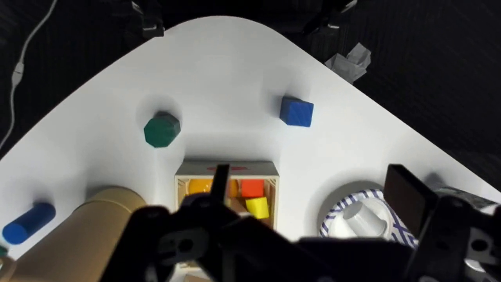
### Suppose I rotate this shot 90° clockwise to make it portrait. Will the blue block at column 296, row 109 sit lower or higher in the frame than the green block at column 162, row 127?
lower

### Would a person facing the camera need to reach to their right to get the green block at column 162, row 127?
yes

